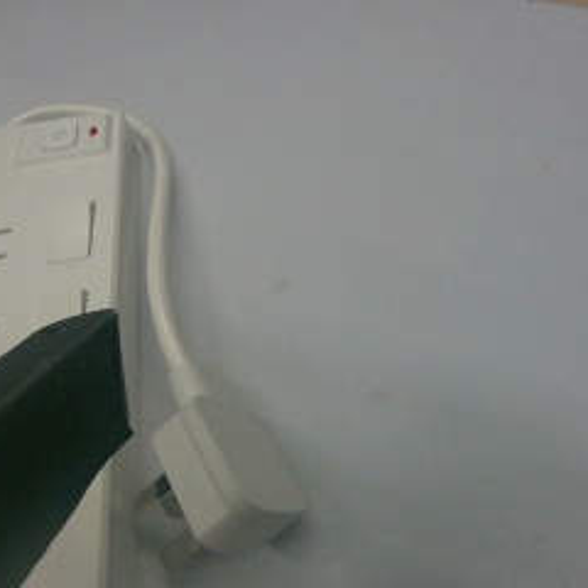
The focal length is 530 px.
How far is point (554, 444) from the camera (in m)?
0.16
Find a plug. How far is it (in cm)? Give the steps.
Pixel: (229, 486)
Edges: (180, 411), (242, 547)
Apparent size = sqrt((242 - 180)^2 + (547 - 411)^2) = 149 px
True size: about 3.6 cm
Depth = focal length * true size / apparent size = 530 * 3.6 / 149 = 12.8 cm
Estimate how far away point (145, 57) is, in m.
0.32
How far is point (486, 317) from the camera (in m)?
0.19
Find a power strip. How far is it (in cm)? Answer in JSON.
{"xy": [11, 246], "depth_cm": 18.8}
